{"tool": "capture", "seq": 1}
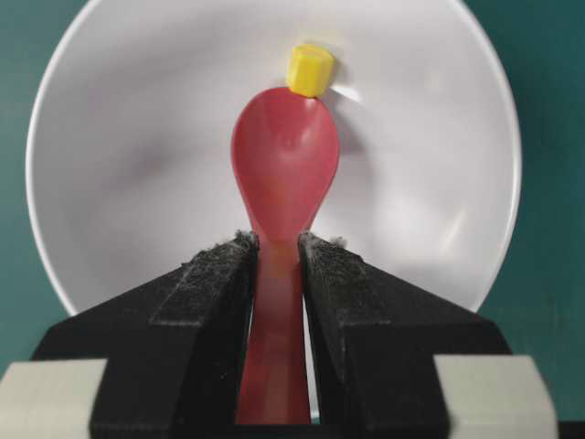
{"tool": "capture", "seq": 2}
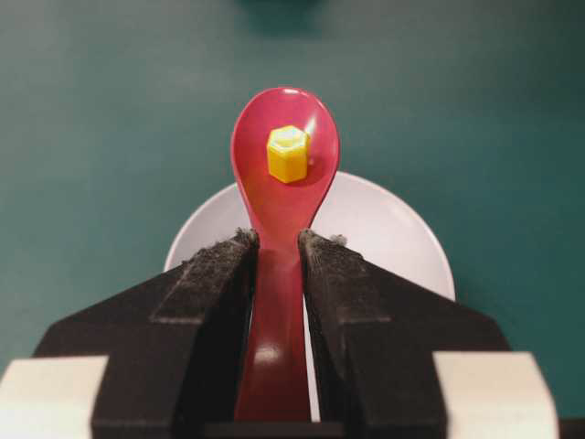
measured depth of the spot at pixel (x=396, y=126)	19 inches
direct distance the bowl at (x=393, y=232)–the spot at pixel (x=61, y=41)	14 inches
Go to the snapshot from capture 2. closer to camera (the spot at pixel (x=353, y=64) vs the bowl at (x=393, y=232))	The bowl at (x=393, y=232)
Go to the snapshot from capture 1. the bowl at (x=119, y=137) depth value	8 inches
